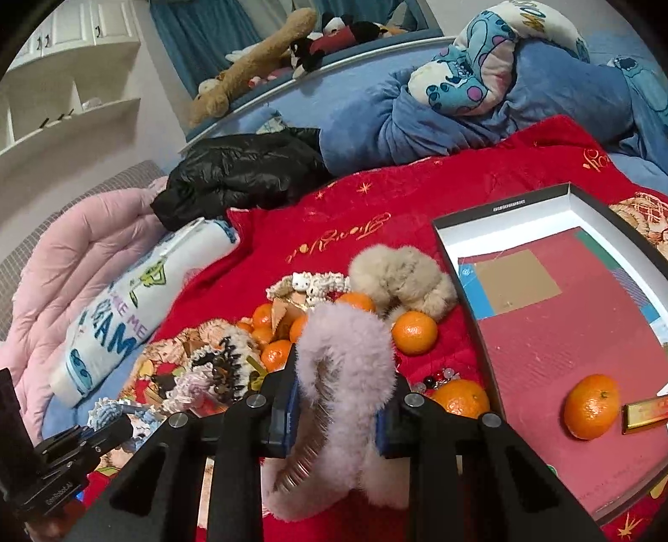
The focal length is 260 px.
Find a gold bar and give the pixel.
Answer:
(648, 414)

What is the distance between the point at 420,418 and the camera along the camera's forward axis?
0.068 meters

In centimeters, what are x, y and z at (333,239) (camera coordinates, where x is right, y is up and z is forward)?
(0.0, 5.3, 43.3)

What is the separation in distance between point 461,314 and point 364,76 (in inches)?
45.60

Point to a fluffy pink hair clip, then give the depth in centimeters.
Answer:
[346, 360], 7.2 centimeters

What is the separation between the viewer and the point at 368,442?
0.266 ft

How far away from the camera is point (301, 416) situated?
0.086 metres

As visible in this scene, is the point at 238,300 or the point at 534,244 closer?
the point at 534,244

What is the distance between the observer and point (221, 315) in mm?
369

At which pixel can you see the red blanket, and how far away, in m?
(420, 187), 0.449 m

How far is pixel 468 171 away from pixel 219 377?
1.646 ft

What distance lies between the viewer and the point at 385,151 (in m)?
0.625

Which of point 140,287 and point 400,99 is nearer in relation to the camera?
point 140,287

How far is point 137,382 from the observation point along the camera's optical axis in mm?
271

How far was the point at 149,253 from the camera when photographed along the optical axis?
0.660m

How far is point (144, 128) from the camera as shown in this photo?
116.5cm

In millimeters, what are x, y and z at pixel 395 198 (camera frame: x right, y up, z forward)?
(114, 137, 468)

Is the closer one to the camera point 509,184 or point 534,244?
point 534,244

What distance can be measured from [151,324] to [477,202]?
0.627 m

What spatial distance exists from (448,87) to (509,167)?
0.279 metres
